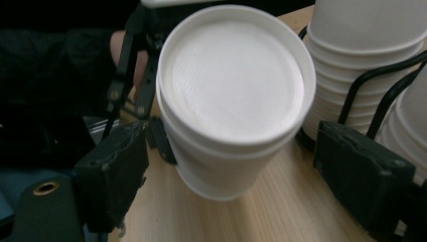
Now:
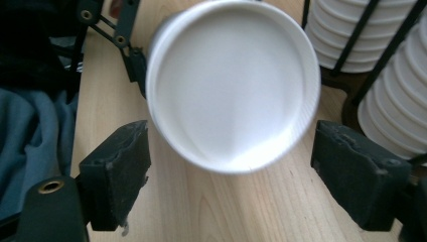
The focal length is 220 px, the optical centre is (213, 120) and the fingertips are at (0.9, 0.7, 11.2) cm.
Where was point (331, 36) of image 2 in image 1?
[329, 106]
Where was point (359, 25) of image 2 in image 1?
[349, 96]
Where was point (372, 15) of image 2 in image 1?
[360, 89]
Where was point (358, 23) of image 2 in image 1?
[347, 95]
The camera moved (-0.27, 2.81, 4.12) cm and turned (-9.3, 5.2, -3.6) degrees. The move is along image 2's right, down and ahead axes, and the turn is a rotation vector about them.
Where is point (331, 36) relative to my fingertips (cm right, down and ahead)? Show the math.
In image 1: (329, 106)
Lens distortion: small
With the camera's turn undone = (329, 106) rotated by (9.3, -5.2, 3.6) degrees = (308, 77)
Shift in y = 77 - 36 = 41 px
Pixels from centre = 77 - 120 = -43 px
Depth = (focal length * move down - pixels from centre * move ahead) / shift = (220 * 2.81 - (-43) * 4.12) / 41 = (618.2 - (-177.16)) / 41 = 795.36 / 41 = 19.4 cm
Right of the camera ≈ 10.6 cm
Down from the camera ≈ -7.5 cm
From the fingertips = (right, down, depth) - fingertips = (10.6, -7.5, 19.4) - (0.9, 0.7, 11.2) = (9.7, -8.2, 8.2) cm
Would closing now pinch that exact spot? no
